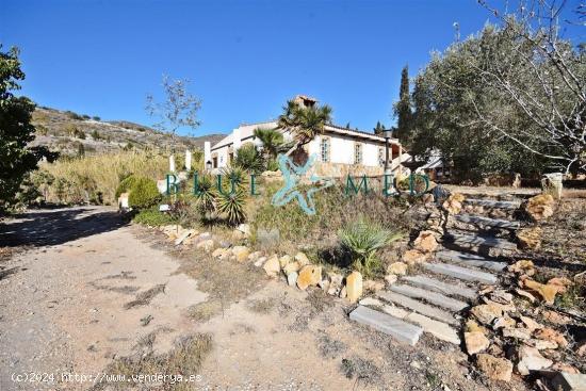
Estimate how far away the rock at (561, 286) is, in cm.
394.5
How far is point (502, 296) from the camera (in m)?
3.921
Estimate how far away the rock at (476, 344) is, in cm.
323.2
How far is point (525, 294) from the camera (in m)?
3.897
